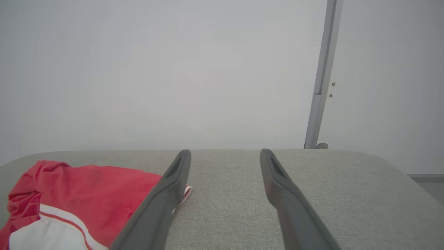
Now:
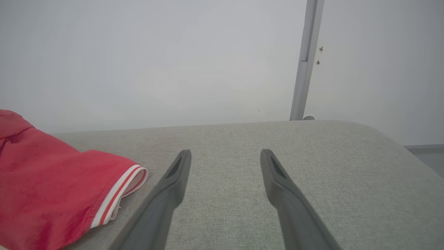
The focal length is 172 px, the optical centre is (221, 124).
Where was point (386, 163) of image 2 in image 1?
[392, 194]
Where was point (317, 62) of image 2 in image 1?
[330, 95]
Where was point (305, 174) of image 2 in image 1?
[320, 200]
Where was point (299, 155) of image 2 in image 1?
[314, 182]
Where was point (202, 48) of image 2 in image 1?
[227, 82]
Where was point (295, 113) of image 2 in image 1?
[309, 141]
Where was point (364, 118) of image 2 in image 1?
[378, 148]
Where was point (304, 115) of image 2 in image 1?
[317, 143]
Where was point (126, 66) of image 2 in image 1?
[161, 95]
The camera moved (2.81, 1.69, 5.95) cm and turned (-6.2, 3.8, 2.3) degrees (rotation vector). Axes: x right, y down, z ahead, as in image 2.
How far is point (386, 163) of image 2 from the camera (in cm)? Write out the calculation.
In image 1: (392, 194)
Lens distortion: too large to triangulate
Depth by eye: about 24.5 cm
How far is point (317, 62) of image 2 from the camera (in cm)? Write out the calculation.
In image 1: (330, 95)
Lens distortion: small
Corrected for the turn = (330, 95) rotated by (6.2, -3.8, -2.3) degrees = (316, 73)
Disparity in y = 73 - 62 = 11 px
Pixels from centre = 73 - 124 = -51 px
Depth = (focal length * move down - pixels from centre * move ahead) / disparity = (172 * 1.69 - (-51) * 5.95) / 11 = (290.68 - (-303.45)) / 11 = 594.13 / 11 = 54.0 cm
